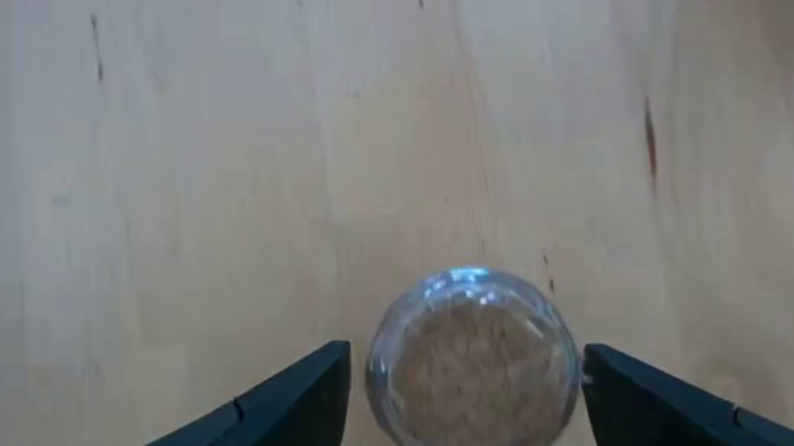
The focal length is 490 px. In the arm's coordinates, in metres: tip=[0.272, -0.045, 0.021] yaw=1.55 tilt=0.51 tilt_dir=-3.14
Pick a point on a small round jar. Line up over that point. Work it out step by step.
Small round jar: at (473, 358)
Spot straight below the gripper: (464, 363)
Error right in the image ~ 0.000 m
Error up in the image ~ 0.001 m
Image right, in the arm's axes = (cos(yaw), sin(yaw)) = (cos(1.55), sin(1.55)) = (0.021, 1.000)
Image up, in the arm's axes = (-sin(yaw), cos(yaw)) = (-1.000, 0.021)
Move = error right * image right + error up * image up = 0.000 * (0.021, 1.000) + 0.001 * (-1.000, 0.021) = (-0.001, 0.000) m
New position = tip + move = (0.272, -0.045) + (-0.001, 0.000) = (0.271, -0.045) m
Length of the move = sqrt((-0.001)**2 + 0.000**2) = 0.001 m
Already lined up (within 0.02 m)? 0.001 < 0.02, so yes
